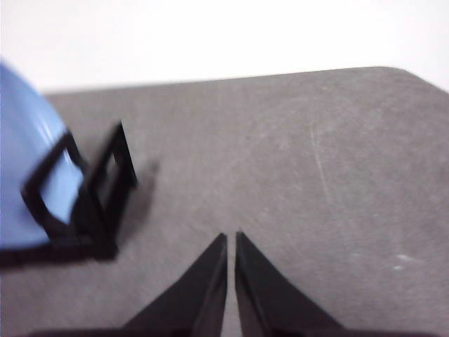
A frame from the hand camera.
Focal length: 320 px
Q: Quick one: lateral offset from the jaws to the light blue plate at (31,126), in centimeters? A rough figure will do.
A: left 21 centimetres
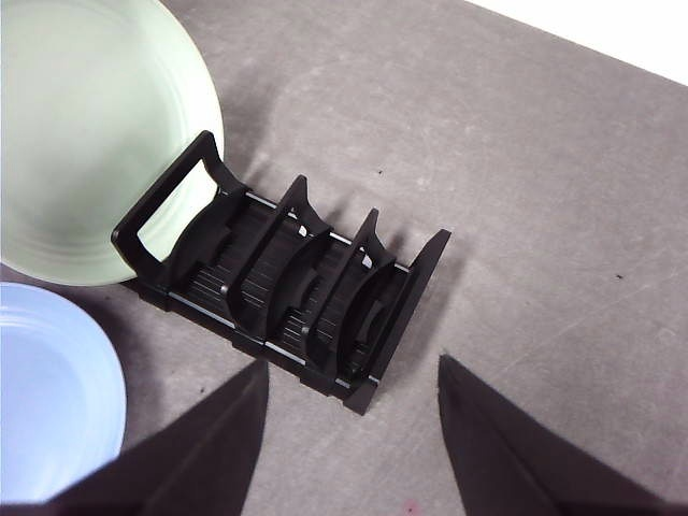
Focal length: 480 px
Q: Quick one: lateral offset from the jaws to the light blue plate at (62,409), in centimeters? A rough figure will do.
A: left 18 centimetres
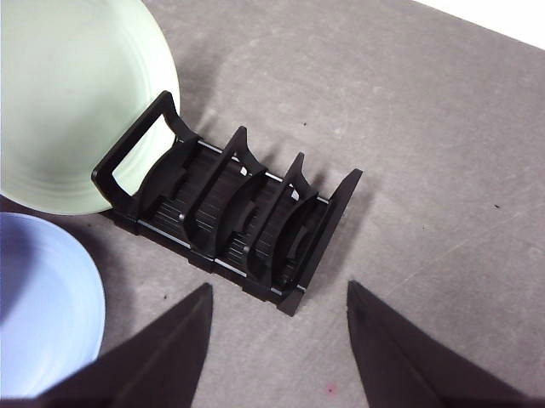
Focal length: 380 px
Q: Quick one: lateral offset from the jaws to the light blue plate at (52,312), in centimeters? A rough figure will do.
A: left 18 centimetres
